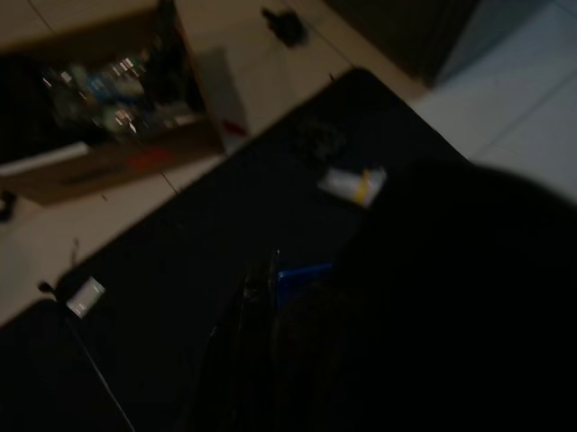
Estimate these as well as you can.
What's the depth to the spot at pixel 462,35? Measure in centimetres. 64.3
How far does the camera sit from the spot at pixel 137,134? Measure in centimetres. 68.1
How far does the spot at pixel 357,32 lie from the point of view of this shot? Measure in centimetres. 86.8
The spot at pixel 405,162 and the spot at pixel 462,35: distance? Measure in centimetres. 24.7
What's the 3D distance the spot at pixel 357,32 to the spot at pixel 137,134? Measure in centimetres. 56.4
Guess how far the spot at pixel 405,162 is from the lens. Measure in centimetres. 75.5
